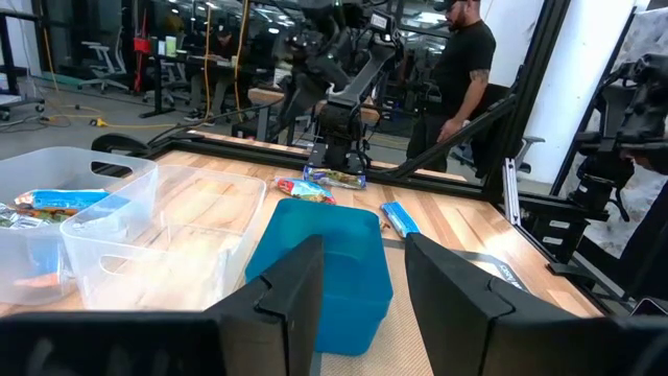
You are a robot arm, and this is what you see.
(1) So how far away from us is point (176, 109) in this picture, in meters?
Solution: Somewhere near 3.832 meters.
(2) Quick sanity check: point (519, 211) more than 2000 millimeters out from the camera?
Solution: no
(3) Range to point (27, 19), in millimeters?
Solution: It's roughly 3465 millimeters from the lens.
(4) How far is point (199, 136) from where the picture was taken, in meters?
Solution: Maybe 0.817 meters.
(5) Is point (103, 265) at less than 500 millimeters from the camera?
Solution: yes
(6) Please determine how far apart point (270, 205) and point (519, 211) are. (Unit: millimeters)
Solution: Estimated: 500 millimeters.
